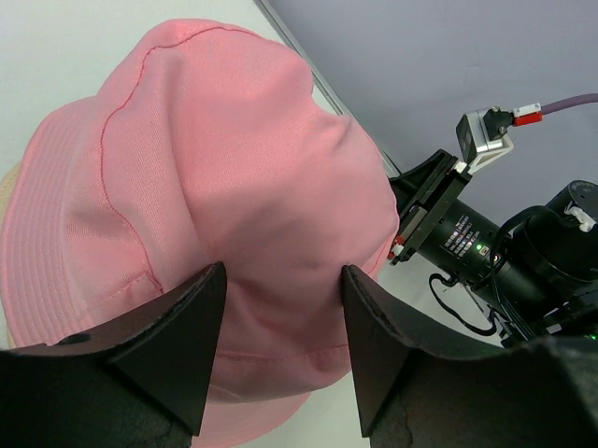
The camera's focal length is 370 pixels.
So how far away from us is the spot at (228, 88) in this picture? Roughly 15.2cm from the viewpoint.
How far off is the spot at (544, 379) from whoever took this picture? 3.3cm.
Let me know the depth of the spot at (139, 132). Roughly 13.8cm.
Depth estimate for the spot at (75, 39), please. It's 37.4cm away.
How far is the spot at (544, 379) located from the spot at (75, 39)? 47.2cm
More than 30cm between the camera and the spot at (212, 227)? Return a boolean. False
